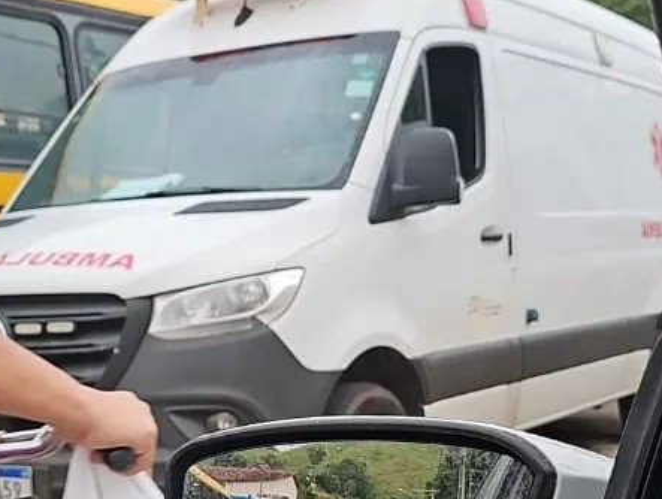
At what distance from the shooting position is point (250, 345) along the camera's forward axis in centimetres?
415

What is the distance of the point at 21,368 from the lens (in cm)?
169

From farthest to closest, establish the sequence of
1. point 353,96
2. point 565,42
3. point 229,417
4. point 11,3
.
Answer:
point 11,3, point 565,42, point 353,96, point 229,417

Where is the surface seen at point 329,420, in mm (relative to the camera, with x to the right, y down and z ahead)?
(-2, 158, 1242)

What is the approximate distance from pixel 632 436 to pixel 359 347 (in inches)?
132

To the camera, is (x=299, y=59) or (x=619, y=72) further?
(x=619, y=72)

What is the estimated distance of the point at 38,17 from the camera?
797cm

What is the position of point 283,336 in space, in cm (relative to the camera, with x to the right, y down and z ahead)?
(-15, 27, 421)

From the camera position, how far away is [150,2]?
29.8 feet

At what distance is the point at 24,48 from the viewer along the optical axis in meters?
7.84

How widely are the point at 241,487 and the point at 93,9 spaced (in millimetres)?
7519

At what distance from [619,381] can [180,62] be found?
2689 mm

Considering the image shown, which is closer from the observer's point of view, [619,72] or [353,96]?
[353,96]

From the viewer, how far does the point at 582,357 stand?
240 inches

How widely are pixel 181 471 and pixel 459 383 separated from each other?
3.74 meters

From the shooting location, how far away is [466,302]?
17.0 ft

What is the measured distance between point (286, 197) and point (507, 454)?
11.5ft

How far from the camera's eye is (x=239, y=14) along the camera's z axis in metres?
5.53

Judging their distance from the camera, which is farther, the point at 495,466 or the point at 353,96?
the point at 353,96

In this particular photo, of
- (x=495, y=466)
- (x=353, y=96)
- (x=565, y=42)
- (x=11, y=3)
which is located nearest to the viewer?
(x=495, y=466)

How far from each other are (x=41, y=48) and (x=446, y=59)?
3470 mm

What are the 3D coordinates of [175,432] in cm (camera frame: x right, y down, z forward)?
(-47, 55, 405)

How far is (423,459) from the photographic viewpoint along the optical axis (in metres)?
1.17
